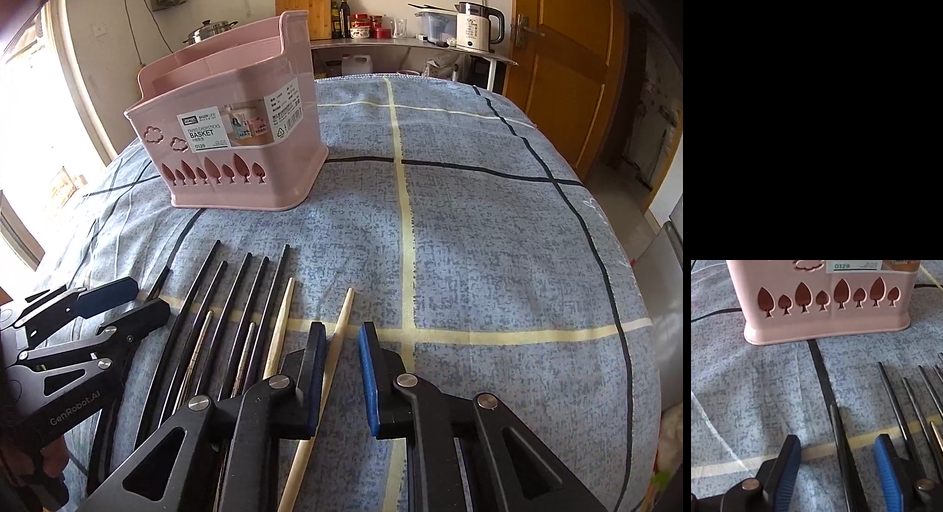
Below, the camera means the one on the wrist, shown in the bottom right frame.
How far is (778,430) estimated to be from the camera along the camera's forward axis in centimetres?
13.3

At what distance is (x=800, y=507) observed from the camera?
0.11 metres

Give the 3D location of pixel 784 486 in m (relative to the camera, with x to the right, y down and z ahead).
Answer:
(-0.014, 0.041, 0.087)

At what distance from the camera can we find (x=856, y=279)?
14.8 centimetres

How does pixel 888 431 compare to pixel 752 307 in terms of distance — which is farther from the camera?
pixel 752 307

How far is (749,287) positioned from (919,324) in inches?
5.75

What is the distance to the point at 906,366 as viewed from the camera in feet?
0.52

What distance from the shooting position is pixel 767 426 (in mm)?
135

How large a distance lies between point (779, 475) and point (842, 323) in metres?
0.13

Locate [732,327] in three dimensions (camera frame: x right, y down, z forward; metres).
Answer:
(-0.078, -0.053, 0.196)

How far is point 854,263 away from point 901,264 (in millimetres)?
34

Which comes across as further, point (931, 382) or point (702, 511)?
point (931, 382)

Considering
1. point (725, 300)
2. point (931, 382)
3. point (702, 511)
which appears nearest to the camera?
point (702, 511)

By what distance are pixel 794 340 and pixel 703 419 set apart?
3.61 inches

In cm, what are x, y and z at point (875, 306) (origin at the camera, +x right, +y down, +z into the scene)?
(4.5, -6.3, 17.0)

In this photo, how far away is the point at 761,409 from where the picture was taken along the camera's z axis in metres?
0.14

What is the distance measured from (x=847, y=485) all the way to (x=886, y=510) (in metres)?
0.03

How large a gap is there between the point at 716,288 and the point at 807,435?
21.7 centimetres

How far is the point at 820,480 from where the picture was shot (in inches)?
4.53

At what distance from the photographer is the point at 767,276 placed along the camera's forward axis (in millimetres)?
139

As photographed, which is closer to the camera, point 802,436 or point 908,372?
point 802,436

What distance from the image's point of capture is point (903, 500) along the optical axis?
0.07 meters

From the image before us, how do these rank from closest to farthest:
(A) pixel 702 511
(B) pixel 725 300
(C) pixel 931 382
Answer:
(A) pixel 702 511, (C) pixel 931 382, (B) pixel 725 300
